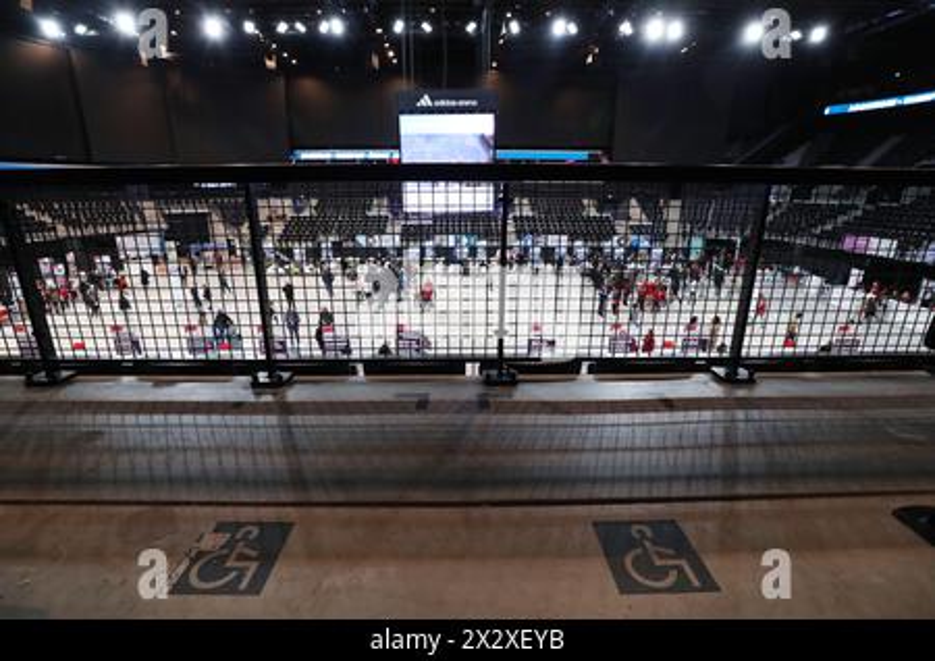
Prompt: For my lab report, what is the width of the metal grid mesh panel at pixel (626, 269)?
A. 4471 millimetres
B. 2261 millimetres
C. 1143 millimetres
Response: C

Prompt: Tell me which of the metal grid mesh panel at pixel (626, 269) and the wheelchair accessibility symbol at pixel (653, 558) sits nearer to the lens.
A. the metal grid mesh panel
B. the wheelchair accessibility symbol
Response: B

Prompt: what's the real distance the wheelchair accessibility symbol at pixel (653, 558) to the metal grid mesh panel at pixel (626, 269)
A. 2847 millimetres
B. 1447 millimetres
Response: B

